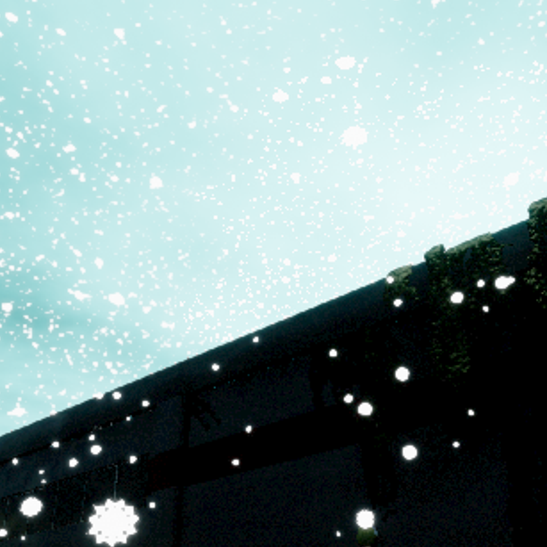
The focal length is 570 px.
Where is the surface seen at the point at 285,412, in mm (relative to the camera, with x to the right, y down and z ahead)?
(301, 3243, 12926)

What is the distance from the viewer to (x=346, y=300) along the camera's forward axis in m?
12.9

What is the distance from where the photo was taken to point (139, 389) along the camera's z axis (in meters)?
16.7

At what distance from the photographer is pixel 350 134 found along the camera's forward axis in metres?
3.30

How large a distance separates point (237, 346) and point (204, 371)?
1262mm

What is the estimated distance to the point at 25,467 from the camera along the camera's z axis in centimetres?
1956

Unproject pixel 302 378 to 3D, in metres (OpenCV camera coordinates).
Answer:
(0.68, 2.47, 13.04)

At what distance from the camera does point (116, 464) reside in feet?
54.0

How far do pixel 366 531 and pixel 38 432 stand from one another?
13.4 metres

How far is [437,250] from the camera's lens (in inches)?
459

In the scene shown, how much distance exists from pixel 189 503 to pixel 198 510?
399 mm

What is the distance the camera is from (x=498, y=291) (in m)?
10.4

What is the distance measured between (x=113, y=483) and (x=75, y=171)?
27.9ft

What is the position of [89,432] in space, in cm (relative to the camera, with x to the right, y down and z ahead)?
(-562, 499, 1786)

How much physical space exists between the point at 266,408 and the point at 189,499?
311cm

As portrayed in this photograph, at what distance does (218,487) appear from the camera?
13342 millimetres

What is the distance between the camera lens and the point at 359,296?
41.6 feet

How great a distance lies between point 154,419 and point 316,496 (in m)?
6.31
